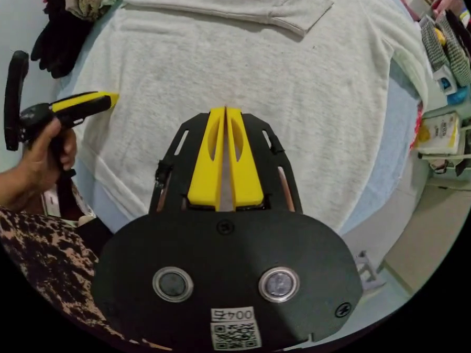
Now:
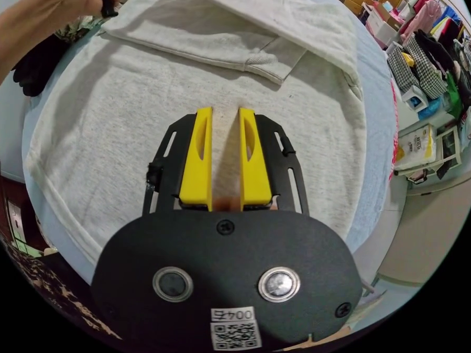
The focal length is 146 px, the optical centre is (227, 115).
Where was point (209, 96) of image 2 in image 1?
[235, 47]
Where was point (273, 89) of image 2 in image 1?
[296, 40]
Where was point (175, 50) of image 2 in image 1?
[199, 9]
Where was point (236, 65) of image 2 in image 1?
[259, 18]
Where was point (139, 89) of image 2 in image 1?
[168, 48]
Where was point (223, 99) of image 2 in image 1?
[248, 50]
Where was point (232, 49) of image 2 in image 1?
[255, 4]
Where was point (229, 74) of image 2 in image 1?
[253, 27]
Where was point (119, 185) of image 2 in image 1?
[153, 132]
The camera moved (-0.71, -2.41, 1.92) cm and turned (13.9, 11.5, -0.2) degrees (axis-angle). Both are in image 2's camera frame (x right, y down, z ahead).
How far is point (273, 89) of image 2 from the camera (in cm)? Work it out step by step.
In image 1: (296, 40)
Lens distortion: too large to triangulate
Estimated depth ≈ 22.2 cm
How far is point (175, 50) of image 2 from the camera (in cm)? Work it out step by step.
In image 1: (199, 9)
Lens distortion: too large to triangulate
Estimated depth ≈ 24.7 cm
